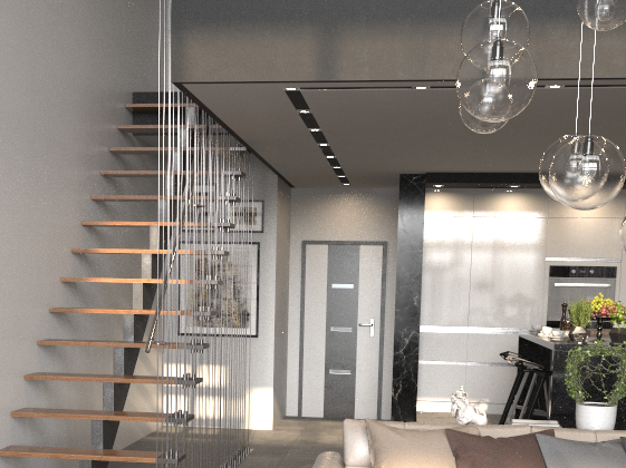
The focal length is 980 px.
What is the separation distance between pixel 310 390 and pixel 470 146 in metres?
4.29

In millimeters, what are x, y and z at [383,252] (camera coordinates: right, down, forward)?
(798, 221, 11337)

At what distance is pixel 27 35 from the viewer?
6706 mm

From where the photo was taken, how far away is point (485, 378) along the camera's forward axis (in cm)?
1012

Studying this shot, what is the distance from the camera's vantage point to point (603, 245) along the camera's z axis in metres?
10.1

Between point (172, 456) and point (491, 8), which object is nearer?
point (491, 8)

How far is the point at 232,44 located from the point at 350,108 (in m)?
1.07

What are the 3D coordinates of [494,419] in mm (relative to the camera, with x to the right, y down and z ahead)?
(1818, 1841, 9676)

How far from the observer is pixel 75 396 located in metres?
7.47

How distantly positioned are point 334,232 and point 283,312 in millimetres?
1132

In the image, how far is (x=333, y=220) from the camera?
450 inches

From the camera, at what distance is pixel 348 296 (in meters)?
11.3

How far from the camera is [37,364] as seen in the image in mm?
6702

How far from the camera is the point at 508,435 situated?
5.00m

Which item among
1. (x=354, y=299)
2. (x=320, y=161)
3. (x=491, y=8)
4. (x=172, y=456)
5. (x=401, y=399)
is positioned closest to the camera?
(x=491, y=8)

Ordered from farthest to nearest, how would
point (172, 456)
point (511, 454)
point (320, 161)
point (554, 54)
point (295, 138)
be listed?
point (320, 161) > point (295, 138) > point (172, 456) > point (554, 54) > point (511, 454)

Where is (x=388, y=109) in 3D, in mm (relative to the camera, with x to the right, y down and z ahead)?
(477, -771, 6503)

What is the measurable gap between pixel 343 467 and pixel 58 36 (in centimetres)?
398

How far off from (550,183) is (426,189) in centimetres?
699

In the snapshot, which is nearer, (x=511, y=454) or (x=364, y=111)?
(x=511, y=454)

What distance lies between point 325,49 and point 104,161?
128 inches

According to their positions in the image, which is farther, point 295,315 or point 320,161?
point 295,315

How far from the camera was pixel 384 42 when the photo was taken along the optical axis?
5626 millimetres
